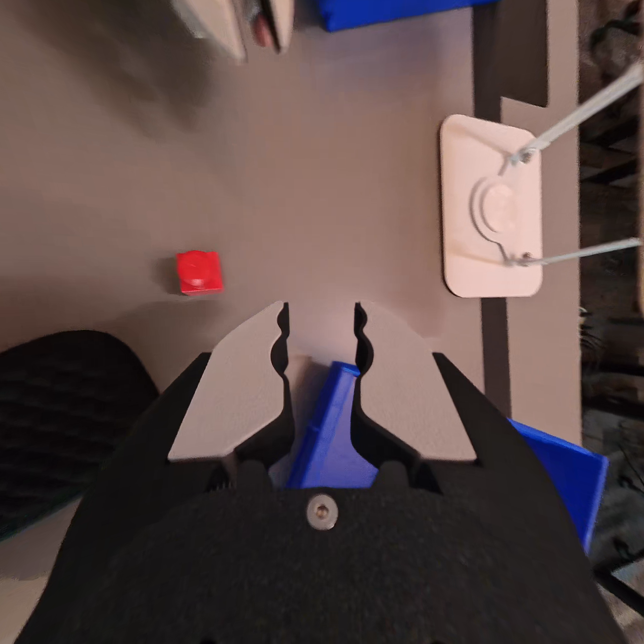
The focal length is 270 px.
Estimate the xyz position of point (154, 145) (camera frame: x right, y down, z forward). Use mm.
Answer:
(-150, -158, 242)

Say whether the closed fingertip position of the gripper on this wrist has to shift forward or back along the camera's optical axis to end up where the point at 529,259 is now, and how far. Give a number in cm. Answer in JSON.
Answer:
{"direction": "forward", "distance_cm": 19.2}

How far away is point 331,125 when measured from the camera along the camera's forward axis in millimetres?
291

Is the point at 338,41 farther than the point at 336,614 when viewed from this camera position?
Yes

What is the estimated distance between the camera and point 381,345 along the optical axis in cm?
9.7

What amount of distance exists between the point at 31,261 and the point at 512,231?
0.514 meters

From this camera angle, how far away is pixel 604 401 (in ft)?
3.759

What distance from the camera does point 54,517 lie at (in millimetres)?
223

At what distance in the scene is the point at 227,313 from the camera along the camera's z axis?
26.3 centimetres

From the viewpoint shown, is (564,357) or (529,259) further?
(564,357)

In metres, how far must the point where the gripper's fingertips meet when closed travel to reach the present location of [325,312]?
0.149

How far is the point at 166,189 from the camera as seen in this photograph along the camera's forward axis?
24.5 centimetres

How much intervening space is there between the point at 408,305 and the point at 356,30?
310mm

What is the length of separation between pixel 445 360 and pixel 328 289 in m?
0.211

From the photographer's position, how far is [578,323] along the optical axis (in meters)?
0.414

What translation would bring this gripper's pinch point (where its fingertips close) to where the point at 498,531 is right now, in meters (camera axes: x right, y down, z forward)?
(0.032, 0.047, -0.095)

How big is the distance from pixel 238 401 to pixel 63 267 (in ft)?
0.822

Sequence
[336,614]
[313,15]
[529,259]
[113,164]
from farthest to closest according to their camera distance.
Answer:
[529,259]
[313,15]
[113,164]
[336,614]

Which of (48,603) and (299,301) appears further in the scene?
(299,301)

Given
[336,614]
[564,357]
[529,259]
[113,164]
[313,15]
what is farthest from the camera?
[564,357]

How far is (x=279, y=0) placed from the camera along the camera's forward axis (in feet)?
0.475

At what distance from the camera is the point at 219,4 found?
13.5cm

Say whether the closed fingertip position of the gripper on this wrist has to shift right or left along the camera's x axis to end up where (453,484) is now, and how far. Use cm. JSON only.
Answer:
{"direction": "right", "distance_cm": 2.8}

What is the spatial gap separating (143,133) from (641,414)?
1.646 meters

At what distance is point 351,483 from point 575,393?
38.0 centimetres

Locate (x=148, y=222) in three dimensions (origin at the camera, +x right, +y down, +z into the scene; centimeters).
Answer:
(-15.5, -8.9, 24.1)

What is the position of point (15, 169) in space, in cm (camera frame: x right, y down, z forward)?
(-24.2, -12.0, 21.3)
